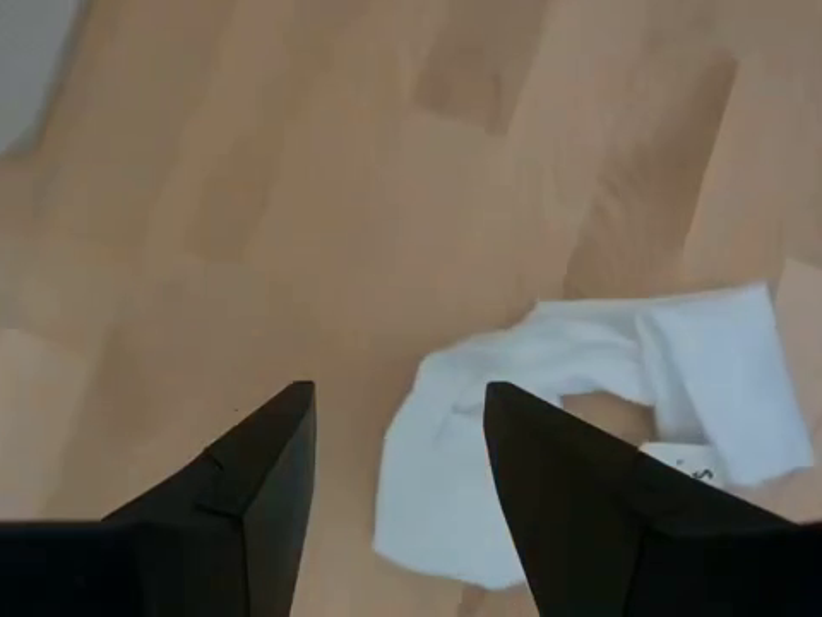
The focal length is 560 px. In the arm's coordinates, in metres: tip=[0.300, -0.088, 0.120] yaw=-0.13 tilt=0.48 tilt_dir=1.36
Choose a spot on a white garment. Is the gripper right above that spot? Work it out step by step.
White garment: pixel (680, 352)
Going straight down, the gripper lands at: (365, 399)
Offset right in the picture ≈ 0.126 m
Offset up in the picture ≈ 0.017 m
Picture right, in the arm's axes = (cos(yaw), sin(yaw)) = (cos(-0.13), sin(-0.13)) = (0.992, -0.130)
Picture up, in the arm's axes = (-sin(yaw), cos(yaw)) = (0.130, 0.992)
Move = offset right × picture right + offset up × picture up = 0.126 × (0.992, -0.130) + 0.017 × (0.130, 0.992) = (0.127, 0.000) m
Goal = tip + move = (0.300, -0.088) + (0.127, 0.000) = (0.427, -0.088) m
Length of the move = √(0.127² + 0.000²) = 0.127 m
Lined up (within 0.02 m)? 0.127 ≥ 0.02, so no
